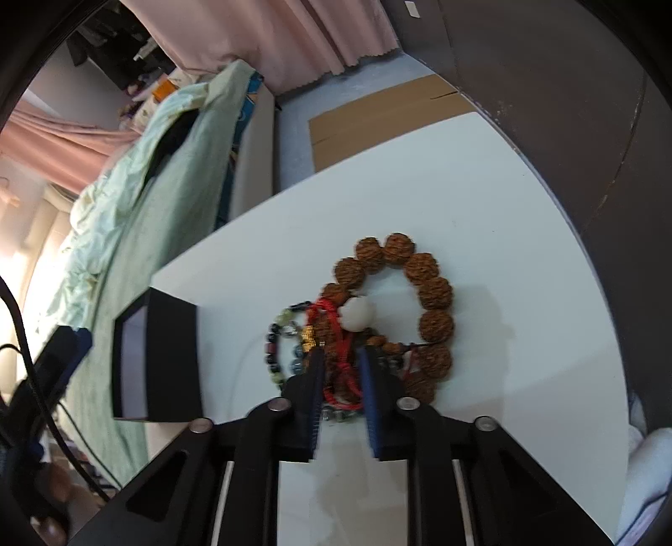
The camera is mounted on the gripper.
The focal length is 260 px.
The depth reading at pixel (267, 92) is 107 cm.
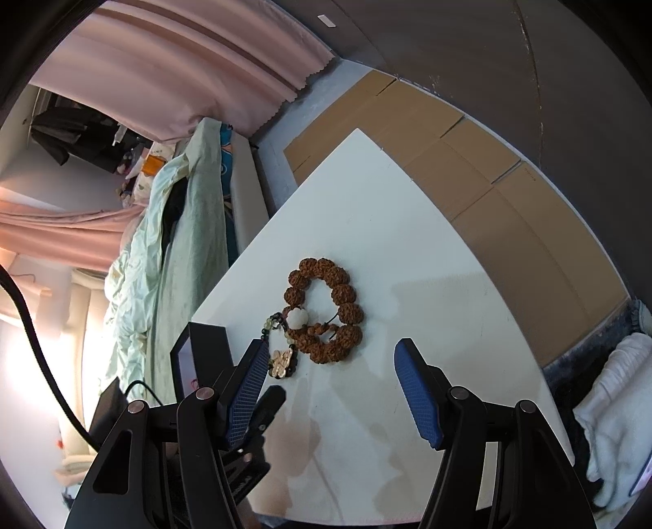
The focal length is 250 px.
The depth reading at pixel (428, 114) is 68 cm.
